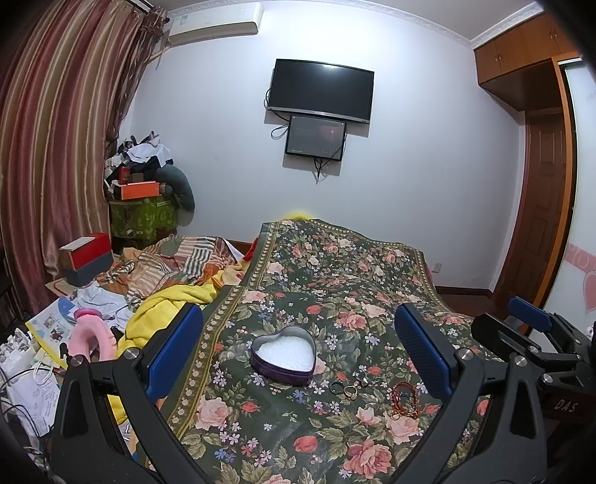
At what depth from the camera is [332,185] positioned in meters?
1.615

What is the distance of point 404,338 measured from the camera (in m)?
0.096

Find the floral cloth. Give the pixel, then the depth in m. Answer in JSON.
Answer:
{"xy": [335, 268], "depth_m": 0.791}

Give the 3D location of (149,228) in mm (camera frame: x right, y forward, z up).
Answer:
(-1011, 1307, 81)

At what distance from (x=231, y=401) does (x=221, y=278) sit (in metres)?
0.494

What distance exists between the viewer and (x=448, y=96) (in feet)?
4.334

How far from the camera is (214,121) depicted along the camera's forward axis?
150.3cm

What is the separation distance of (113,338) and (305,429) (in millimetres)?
492

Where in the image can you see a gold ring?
[349, 390]

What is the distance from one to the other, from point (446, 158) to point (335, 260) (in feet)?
4.678

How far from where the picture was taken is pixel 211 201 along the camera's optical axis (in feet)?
5.544

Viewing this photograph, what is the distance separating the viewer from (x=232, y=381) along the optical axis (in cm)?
26.8

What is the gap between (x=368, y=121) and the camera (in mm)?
1397

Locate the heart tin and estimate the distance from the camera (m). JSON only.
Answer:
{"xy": [283, 356], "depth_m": 0.305}

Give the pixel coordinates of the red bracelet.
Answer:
[404, 398]

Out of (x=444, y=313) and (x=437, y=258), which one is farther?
(x=437, y=258)

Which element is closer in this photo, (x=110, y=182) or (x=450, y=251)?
(x=110, y=182)

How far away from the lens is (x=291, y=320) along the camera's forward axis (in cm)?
40.9

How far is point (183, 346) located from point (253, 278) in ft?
1.927

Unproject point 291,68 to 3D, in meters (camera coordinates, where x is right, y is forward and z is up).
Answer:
(-0.055, 1.307, 1.230)
